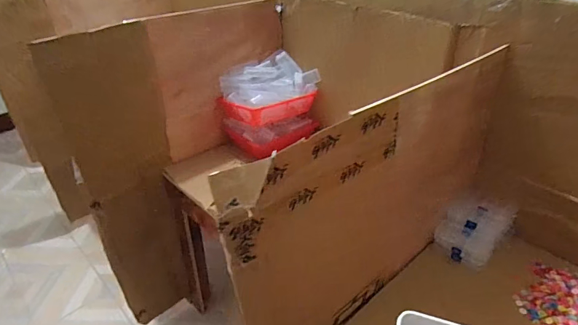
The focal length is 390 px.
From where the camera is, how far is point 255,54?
1.401 meters

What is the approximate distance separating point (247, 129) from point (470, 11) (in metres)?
0.739

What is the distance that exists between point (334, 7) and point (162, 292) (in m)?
1.258

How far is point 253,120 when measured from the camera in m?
1.304

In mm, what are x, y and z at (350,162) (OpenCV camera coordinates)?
(102, 1, 646)

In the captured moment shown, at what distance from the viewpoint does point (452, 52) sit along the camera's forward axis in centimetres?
99.2

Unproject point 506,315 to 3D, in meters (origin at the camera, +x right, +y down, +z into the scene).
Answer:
(0.479, 0.337, 0.866)

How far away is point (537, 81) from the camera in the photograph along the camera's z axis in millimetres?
924

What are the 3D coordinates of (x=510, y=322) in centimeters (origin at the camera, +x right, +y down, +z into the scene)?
(48.1, 34.8, 85.3)

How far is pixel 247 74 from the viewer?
1335 millimetres

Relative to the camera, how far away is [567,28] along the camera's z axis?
821 millimetres

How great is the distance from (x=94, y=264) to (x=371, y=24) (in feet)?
5.453

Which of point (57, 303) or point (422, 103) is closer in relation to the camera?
point (422, 103)

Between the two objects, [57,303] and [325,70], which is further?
[57,303]

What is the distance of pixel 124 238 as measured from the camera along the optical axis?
1.435 meters

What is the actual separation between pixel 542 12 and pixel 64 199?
215.2 centimetres

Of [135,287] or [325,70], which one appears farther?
[135,287]

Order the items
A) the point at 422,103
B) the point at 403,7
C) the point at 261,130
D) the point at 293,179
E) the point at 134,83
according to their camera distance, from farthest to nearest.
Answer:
the point at 261,130 → the point at 134,83 → the point at 403,7 → the point at 422,103 → the point at 293,179

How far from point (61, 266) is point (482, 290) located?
6.204 ft

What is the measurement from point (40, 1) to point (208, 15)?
91.1 cm

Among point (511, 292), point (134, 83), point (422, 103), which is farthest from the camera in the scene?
point (134, 83)

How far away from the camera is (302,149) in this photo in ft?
1.802

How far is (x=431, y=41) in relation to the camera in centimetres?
102.9
